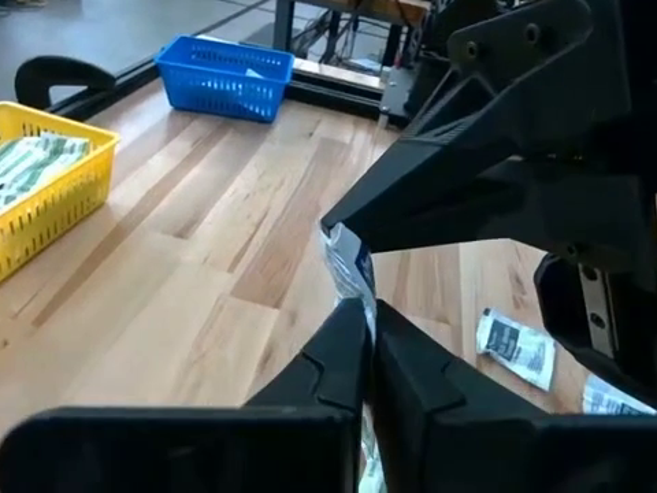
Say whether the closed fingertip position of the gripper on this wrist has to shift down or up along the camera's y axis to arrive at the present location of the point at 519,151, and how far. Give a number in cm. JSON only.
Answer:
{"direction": "up", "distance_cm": 4.5}

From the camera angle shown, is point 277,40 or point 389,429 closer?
point 389,429

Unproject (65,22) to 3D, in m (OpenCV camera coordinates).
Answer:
(-1.973, -1.676, 3.296)

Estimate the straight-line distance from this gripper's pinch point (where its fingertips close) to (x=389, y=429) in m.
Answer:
0.03

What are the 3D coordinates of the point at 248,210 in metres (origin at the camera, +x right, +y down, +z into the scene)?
(-0.073, -0.033, 0.406)

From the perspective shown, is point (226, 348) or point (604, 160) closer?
point (604, 160)

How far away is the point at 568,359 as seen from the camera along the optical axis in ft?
1.07

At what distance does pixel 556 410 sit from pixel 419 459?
0.27 m

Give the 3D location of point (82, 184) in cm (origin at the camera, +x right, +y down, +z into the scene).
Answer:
(-18.5, -4.7, 33.2)

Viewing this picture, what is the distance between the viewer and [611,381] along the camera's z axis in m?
0.16

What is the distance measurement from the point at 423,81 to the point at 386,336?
1.817 ft

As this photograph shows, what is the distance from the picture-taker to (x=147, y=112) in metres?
0.52

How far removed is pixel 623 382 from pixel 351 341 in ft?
0.40

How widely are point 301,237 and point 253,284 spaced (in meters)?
0.07

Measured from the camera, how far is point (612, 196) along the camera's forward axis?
115mm

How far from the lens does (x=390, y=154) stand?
129 mm

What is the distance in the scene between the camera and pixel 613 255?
0.406ft

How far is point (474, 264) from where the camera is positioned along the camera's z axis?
39.9cm

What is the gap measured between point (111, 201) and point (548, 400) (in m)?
0.37

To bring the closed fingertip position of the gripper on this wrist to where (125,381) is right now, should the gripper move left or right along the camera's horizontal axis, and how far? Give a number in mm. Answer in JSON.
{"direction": "left", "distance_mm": 127}

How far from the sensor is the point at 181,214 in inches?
15.15

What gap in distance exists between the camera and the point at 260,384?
26.7cm

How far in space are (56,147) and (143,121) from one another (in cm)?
17.1

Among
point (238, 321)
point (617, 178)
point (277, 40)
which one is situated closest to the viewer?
point (617, 178)

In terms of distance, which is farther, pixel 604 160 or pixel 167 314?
pixel 167 314

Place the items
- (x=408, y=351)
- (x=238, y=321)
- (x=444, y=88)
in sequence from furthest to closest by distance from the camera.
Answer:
(x=238, y=321) → (x=444, y=88) → (x=408, y=351)

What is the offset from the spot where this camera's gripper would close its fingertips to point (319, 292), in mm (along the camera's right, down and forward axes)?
(-16, 15, 229)
